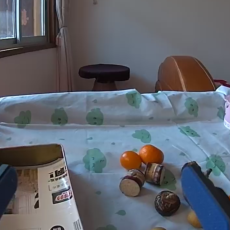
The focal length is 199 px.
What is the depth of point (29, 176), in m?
0.313
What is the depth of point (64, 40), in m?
2.331
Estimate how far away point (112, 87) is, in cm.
229.9
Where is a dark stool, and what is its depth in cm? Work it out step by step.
Position in the image: (104, 75)
Edges: (80, 77), (129, 77)
Apparent size = 129 - 80 = 49 px
Real size ≈ 55.1 cm
Distance = focal length * real size / apparent size = 199 * 55.1 / 49 = 223.8 cm
